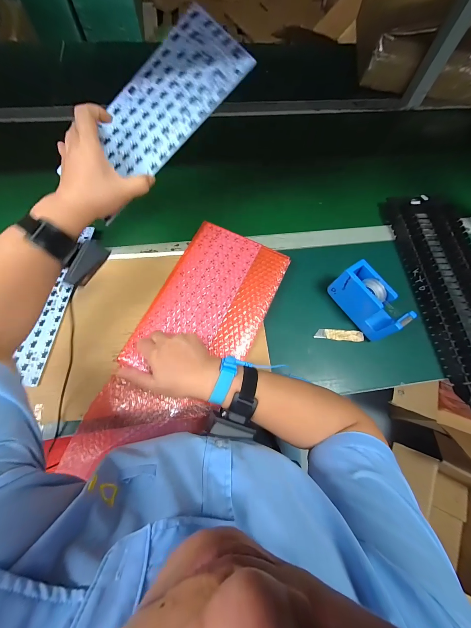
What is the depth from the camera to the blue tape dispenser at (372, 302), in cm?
43.2
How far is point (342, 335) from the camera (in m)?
0.45
